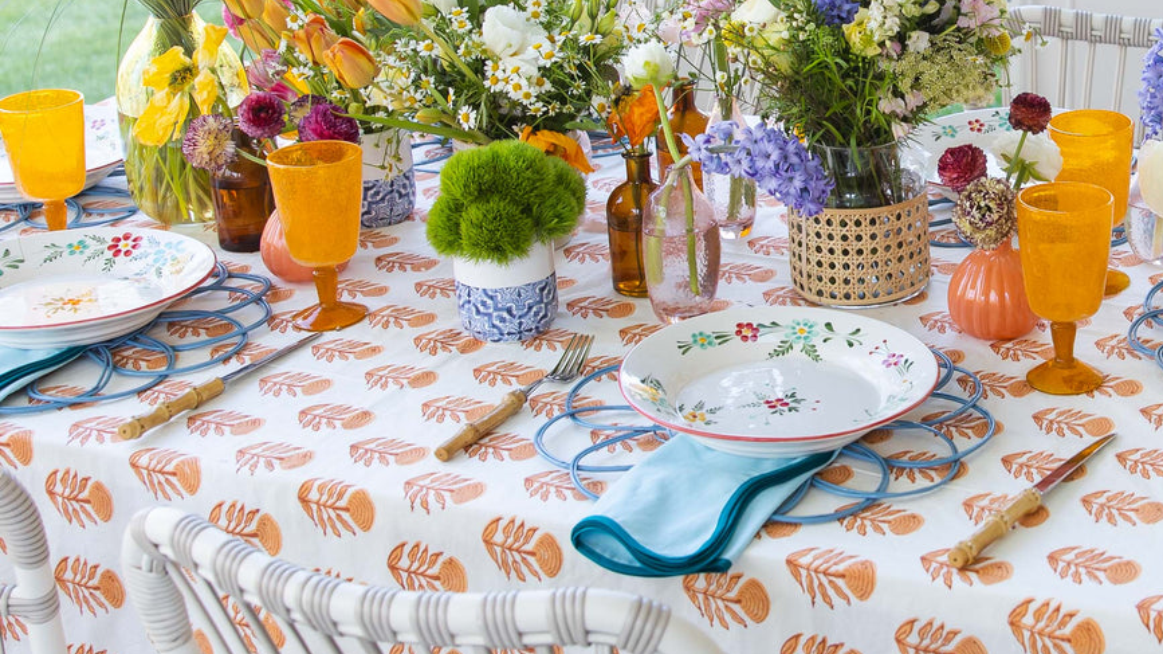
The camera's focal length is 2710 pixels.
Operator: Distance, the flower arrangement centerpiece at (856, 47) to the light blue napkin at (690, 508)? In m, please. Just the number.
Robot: 0.450
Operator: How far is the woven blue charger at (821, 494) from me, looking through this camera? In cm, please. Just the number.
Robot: 213.8
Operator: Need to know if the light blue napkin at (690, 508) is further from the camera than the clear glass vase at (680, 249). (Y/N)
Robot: N.
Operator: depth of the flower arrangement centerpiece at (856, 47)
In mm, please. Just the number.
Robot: 2303
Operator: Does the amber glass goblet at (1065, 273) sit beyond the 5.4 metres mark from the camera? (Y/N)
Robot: N.
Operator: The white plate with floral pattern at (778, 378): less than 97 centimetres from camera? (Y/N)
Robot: N.
